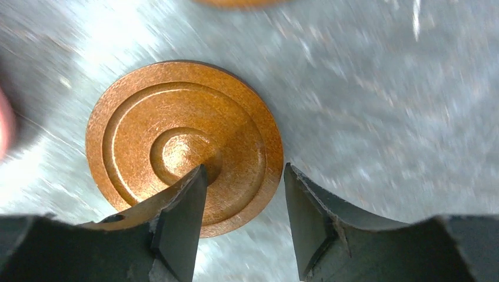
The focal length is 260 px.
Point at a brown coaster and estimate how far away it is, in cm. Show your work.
Pixel: (179, 117)
Opposite edges: (90, 115), (280, 174)
Size in pixels = √((280 - 90)² + (174 - 115)²) = 199 px
True size ≈ 11.1 cm
Distance from the camera = focal length · true size / size in pixels = 260 · 11.1 / 199 = 14.5 cm
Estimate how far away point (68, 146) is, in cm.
14.8
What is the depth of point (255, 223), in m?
0.18
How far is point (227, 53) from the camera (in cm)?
13.2
